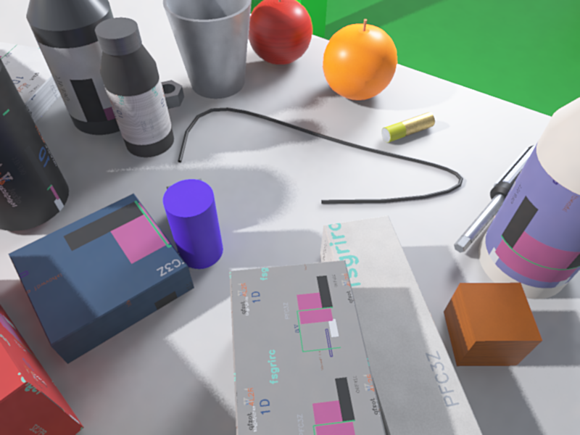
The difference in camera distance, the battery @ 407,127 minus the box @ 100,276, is 0.12 m.
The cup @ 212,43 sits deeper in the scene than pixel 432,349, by 0.15 m.
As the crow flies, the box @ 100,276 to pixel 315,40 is 0.36 m.
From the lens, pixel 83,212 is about 0.37 m away.
